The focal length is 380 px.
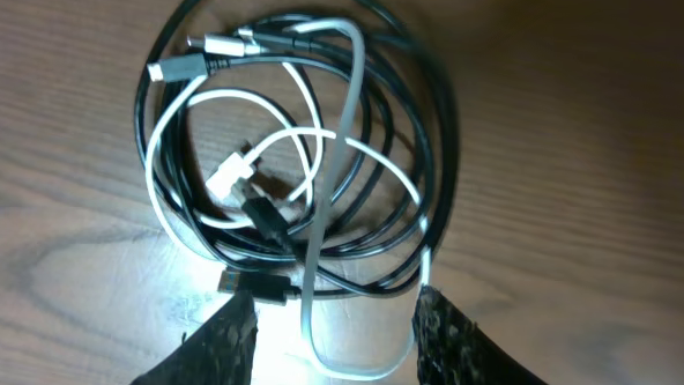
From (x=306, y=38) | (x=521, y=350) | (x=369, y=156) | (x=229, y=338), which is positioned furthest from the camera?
(x=521, y=350)

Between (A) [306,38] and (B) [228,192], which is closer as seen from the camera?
(A) [306,38]

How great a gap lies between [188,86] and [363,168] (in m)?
0.095

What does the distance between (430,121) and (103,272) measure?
19.8 cm

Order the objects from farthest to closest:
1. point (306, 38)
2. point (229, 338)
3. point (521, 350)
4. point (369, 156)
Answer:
1. point (521, 350)
2. point (369, 156)
3. point (306, 38)
4. point (229, 338)

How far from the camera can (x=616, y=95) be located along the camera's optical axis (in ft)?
0.629

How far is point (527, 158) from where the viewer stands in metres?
0.197

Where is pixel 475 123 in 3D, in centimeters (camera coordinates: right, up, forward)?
(6.8, 3.5, 19.3)

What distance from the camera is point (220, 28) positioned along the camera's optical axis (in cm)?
18.2

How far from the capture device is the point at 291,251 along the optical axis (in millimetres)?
190

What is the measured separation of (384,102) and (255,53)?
6.6 centimetres

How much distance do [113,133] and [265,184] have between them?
8.3 centimetres

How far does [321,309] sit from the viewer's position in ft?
0.697

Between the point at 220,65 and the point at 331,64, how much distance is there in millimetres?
52

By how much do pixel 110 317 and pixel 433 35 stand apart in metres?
0.235

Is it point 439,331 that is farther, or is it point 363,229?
point 363,229

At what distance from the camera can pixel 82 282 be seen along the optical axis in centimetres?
20.7

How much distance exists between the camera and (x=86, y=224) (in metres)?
0.200

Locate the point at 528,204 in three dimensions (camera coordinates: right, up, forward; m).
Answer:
(0.099, -0.006, 0.202)

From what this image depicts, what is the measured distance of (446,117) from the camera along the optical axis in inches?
7.41

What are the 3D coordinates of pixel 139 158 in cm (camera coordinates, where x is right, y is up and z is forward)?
(-10.7, 1.8, 19.4)

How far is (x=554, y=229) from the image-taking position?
0.673 ft

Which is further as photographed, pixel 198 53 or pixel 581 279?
pixel 581 279
